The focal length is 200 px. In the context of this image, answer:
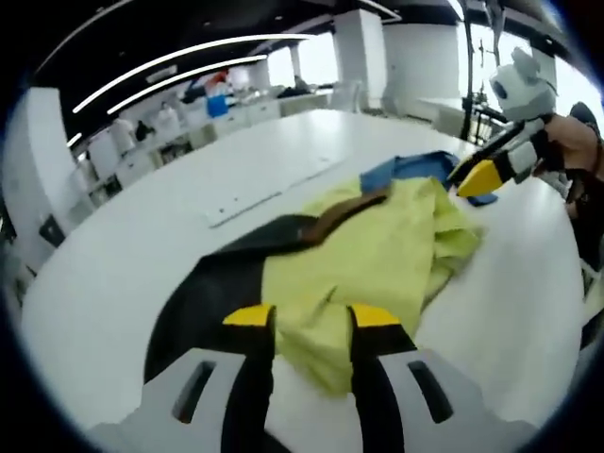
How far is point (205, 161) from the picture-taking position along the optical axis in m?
0.540

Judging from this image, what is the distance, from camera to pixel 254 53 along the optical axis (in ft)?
14.273

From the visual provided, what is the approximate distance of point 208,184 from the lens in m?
0.404

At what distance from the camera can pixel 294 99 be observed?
217.1 centimetres

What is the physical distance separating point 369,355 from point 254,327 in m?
0.051

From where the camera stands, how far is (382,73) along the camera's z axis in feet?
10.695

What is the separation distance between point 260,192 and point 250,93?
17.888 feet

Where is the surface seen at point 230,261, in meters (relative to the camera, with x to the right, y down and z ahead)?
(-0.087, 0.045, 0.208)

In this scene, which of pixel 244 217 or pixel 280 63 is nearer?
pixel 244 217

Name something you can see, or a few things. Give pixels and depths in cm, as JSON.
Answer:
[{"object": "white table", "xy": [141, 226], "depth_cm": 31.5}, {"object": "black sleeve", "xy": [208, 283], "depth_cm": 18.6}, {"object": "brown collar", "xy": [344, 209], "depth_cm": 24.9}, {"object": "garment", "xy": [377, 255], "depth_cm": 19.8}]

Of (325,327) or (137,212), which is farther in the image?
(137,212)

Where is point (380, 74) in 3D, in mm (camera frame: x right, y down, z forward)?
(1541, -3174, 3260)

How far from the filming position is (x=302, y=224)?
9.03 inches

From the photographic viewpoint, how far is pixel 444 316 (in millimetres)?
135

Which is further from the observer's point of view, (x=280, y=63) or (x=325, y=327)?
(x=280, y=63)

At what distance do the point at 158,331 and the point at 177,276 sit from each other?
0.093 m

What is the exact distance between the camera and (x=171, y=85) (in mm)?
3745

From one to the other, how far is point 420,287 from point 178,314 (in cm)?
22.4
